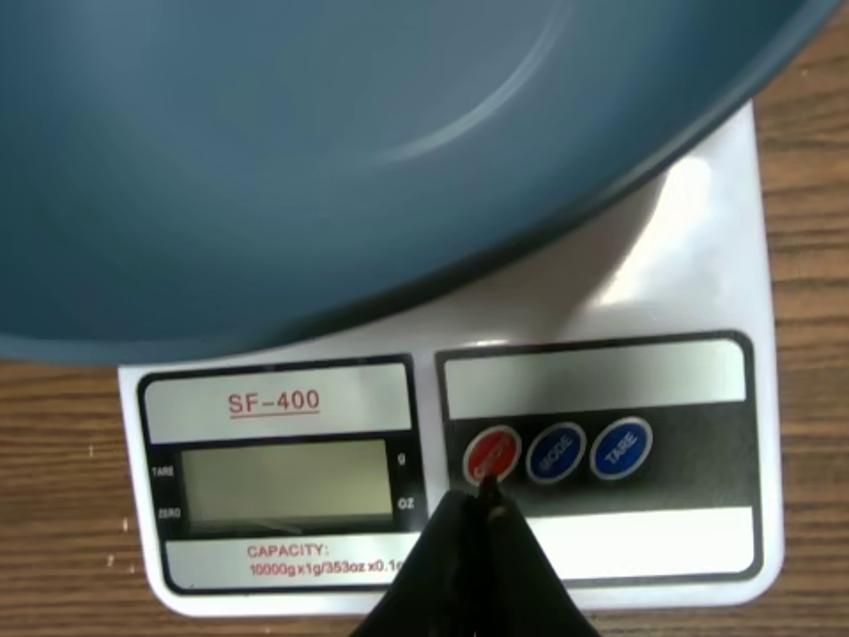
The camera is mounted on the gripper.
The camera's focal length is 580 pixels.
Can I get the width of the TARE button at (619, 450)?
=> 0.4 inches
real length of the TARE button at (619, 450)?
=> 0.6 inches
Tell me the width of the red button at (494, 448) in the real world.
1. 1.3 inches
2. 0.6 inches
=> 2
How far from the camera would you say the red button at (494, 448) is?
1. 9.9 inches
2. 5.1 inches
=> 2
